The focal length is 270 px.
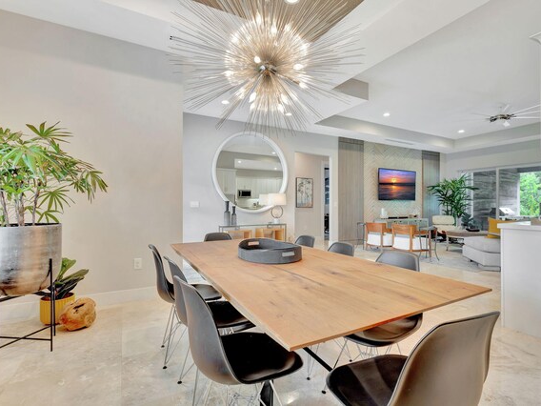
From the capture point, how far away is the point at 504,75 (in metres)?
3.80

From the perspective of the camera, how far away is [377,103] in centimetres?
500

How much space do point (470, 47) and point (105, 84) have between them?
415 centimetres

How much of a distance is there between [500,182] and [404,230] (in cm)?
484

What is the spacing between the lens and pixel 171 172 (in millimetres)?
3254

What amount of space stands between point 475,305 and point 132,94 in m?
4.32

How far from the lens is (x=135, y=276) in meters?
3.08

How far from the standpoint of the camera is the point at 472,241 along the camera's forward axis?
4.56 meters

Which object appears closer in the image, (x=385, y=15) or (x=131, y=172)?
(x=385, y=15)

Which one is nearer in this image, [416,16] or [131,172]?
[416,16]

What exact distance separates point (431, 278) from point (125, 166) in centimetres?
302

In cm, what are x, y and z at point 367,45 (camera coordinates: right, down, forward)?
(100, -162, 276)

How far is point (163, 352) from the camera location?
2.01 m

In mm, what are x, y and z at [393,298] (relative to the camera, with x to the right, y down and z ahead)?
(469, 363, 1014)

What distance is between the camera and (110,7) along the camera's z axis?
2415mm

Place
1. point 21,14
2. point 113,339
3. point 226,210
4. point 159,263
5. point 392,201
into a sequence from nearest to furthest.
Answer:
point 159,263
point 113,339
point 21,14
point 226,210
point 392,201

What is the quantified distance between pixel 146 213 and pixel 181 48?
181cm

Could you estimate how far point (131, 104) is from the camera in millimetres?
3065

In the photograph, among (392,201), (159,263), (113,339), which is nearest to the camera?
(159,263)

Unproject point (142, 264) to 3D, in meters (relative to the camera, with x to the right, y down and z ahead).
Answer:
(-1.41, 0.68, 3.10)

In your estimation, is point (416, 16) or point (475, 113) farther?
point (475, 113)

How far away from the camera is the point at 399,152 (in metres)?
7.82

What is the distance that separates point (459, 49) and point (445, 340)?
3.79m
